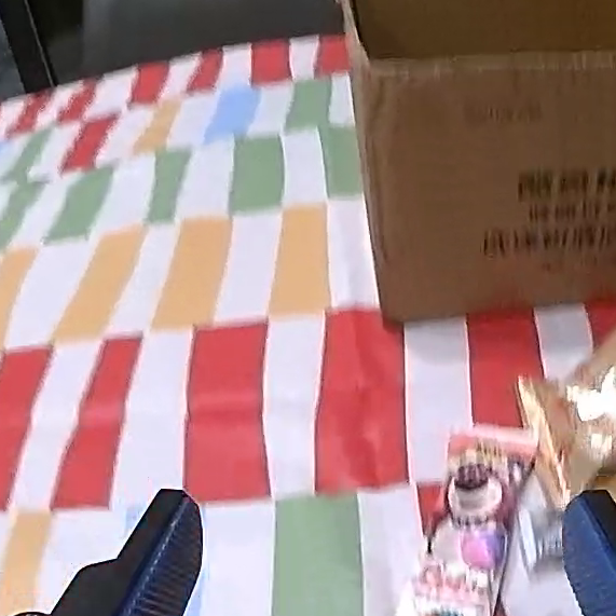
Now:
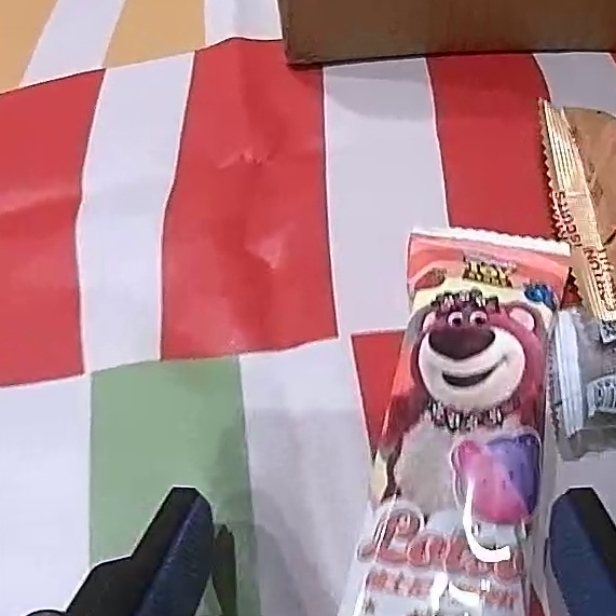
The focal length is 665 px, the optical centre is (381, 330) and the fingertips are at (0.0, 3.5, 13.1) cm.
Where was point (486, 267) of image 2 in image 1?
[489, 448]
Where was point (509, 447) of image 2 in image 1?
[489, 535]
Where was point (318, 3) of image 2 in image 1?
[400, 290]
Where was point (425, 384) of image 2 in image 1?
[449, 504]
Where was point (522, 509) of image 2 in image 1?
[492, 565]
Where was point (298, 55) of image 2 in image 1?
[389, 318]
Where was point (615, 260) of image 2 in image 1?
[562, 465]
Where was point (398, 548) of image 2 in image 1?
[430, 579]
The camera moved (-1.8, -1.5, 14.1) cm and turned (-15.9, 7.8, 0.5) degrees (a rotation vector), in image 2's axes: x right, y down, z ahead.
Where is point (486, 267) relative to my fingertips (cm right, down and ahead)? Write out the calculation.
In image 1: (489, 448)
Lens distortion: small
With the camera's turn undone = (489, 448) rotated by (15.9, -7.8, -0.5) degrees = (397, 261)
Shift in x = 397 - 486 = -89 px
Pixels from centre = 397 - 381 = 16 px
Depth = (focal length * move right - pixels from centre * move ahead) / shift = (665 * (-1.8) - 16 * 14.1) / (-89) = (-1197 - 225.6) / (-89) = -1422.6 / (-89) = 16.0 cm
Right of the camera = (x - centre x) * depth / focal length = (486 - 381) * 16.0 / 665 = 2.5 cm
Down from the camera = (y - centre y) * depth / focal length = (267 - 330) * 16.0 / 665 = -1.5 cm
From the fingertips = (right, down, depth) - fingertips = (2.5, -1.5, 16.0) - (0.0, 3.5, 13.1) = (2.5, -5.0, 2.9) cm
Between the fingers? no
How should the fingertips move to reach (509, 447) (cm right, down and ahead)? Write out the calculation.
In image 1: (489, 535)
Lens distortion: small
With the camera's turn undone = (489, 535) rotated by (15.9, -7.8, -0.5) degrees = (395, 342)
Shift in x = 395 - 509 = -114 px
Pixels from centre = 395 - 381 = 14 px
Depth = (focal length * move right - pixels from centre * move ahead) / shift = (665 * (-1.8) - 14 * 14.1) / (-114) = (-1197 - 197.4) / (-114) = -1394.4 / (-114) = 12.2 cm
Right of the camera = (x - centre x) * depth / focal length = (509 - 381) * 12.2 / 665 = 2.3 cm
Down from the camera = (y - centre y) * depth / focal length = (447 - 330) * 12.2 / 665 = 2.1 cm
From the fingertips = (right, down, depth) - fingertips = (2.3, 2.1, 12.2) - (0.0, 3.5, 13.1) = (2.3, -1.4, -0.9) cm
Between the fingers? maybe
